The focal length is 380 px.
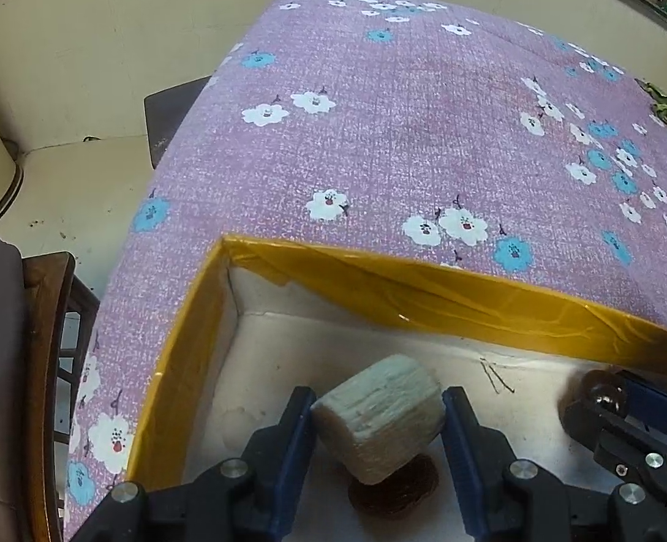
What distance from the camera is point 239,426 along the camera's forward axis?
0.390 feet

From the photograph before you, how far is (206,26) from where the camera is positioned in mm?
927

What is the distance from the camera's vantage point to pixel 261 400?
0.12 m

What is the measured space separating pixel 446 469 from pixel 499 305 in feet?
0.20

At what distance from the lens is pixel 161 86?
1112 mm

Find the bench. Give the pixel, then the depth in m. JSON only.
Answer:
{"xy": [413, 135], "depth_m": 0.212}

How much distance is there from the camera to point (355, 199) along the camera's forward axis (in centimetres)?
18.4

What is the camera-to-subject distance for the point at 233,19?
91.3 cm

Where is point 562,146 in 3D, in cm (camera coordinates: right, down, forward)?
(16.5, -9.6, 23.0)

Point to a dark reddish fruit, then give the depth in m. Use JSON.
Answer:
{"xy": [398, 487], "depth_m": 0.112}

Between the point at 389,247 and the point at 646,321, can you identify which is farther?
the point at 389,247

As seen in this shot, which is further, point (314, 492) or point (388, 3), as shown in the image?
point (388, 3)

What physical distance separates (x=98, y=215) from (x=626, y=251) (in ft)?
4.54

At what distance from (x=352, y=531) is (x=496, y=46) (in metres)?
0.38

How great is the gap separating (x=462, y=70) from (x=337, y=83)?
0.10 m

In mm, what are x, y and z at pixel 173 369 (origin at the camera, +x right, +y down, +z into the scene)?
(-44, 26, 93)

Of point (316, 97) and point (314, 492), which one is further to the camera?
point (316, 97)

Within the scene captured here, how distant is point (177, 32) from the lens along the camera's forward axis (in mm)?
934

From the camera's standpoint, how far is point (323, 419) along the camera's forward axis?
9.9cm

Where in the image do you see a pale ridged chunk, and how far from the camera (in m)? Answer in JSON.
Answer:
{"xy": [380, 426], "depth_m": 0.092}
